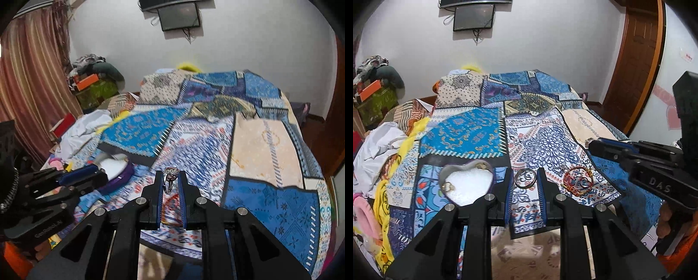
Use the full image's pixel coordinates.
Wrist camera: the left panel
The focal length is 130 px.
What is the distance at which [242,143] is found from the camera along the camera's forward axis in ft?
0.81

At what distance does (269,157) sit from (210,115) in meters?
0.25

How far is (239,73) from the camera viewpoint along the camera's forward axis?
2.110 feet

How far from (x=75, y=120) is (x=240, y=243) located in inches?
56.20

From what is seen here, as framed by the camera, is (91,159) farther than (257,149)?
Yes

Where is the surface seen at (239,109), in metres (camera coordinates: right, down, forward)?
(0.255, -0.119, 0.418)

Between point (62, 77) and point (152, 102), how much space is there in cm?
168.1

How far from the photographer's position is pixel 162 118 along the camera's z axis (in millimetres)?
429

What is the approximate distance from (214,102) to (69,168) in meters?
0.74

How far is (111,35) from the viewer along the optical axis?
1186mm

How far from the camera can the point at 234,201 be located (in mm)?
154

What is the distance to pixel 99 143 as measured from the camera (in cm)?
38.6

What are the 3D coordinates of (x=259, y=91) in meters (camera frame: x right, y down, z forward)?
(0.458, -0.257, 0.516)

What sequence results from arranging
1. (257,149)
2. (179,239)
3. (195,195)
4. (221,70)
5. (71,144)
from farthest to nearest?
(221,70) → (71,144) → (257,149) → (179,239) → (195,195)

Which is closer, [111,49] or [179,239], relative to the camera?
[179,239]

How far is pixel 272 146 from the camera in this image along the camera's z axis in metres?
0.23

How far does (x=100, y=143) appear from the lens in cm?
38.0
